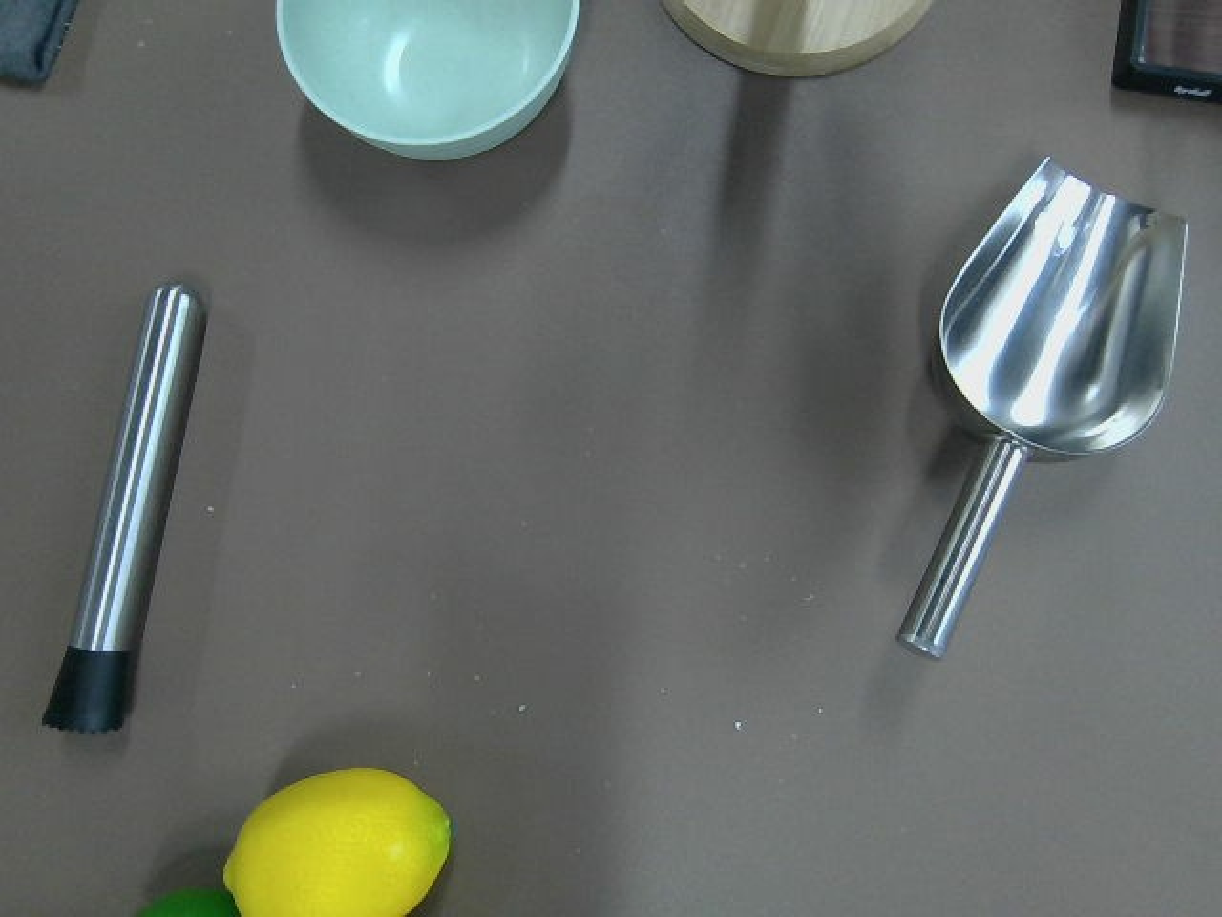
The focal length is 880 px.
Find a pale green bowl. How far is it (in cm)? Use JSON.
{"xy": [426, 77], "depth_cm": 43.5}
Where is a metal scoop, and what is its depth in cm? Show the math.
Pixel: (1058, 323)
Edges: (957, 405), (1143, 429)
Size in pixels = √((1143 − 957)² + (429 − 405)²) = 188 px
Actual size ≈ 7.6 cm
Depth = focal length × actual size / size in pixels = 880 × 7.6 / 188 = 35.6 cm
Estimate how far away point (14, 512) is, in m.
0.424
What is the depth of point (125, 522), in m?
0.401
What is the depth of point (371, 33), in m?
0.430
